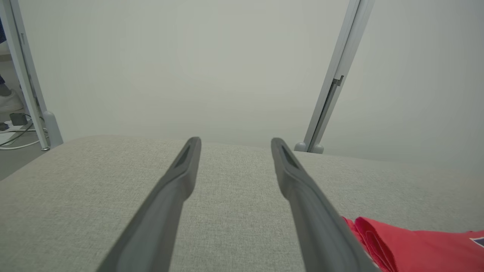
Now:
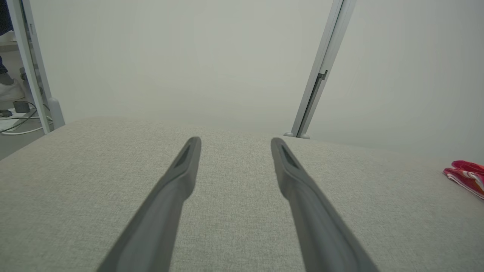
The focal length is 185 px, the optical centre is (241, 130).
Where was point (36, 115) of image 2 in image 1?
[33, 128]
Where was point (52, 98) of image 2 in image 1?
[47, 111]
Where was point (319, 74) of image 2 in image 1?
[334, 79]
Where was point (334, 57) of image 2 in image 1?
[351, 62]
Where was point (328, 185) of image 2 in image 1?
hidden
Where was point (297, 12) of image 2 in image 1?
[310, 14]
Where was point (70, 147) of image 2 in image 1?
[54, 182]
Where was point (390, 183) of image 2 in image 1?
[435, 215]
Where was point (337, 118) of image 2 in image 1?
[354, 127]
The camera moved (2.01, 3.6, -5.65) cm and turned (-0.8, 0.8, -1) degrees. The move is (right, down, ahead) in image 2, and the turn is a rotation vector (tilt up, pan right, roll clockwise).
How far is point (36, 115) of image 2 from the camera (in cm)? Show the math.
Match in image 1: (33, 128)
Lens distortion: too large to triangulate
Depth by eye: about 82.3 cm
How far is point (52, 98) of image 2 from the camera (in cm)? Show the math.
Match in image 1: (47, 111)
Lens distortion: too large to triangulate
Depth by eye: about 72.6 cm
